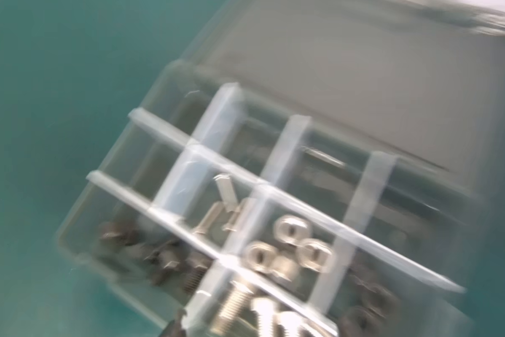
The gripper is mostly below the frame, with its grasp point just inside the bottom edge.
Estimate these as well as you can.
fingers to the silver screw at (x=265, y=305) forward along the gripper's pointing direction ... 100 millimeters
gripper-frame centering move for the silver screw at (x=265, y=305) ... right: 8 millimeters and down: 108 millimeters
